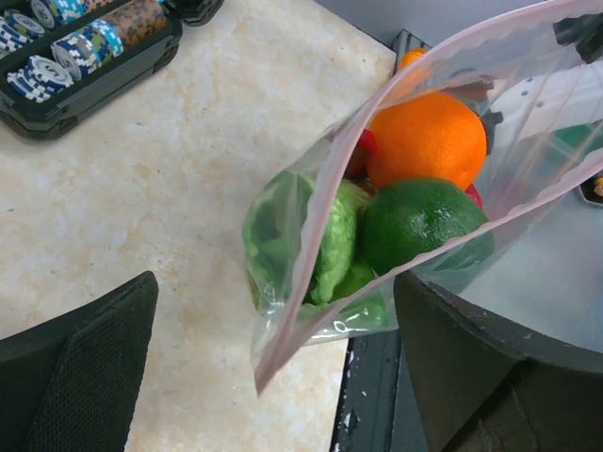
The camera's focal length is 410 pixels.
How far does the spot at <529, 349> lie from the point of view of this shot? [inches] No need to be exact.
Maybe 3 in.
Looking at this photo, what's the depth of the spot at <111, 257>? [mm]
About 372 mm.
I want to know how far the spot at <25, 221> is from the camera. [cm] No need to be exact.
35 cm or so.
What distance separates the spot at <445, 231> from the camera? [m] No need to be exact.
The depth is 0.20 m.
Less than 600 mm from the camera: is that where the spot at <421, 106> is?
yes
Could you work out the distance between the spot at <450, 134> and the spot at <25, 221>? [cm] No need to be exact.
Just about 35 cm.
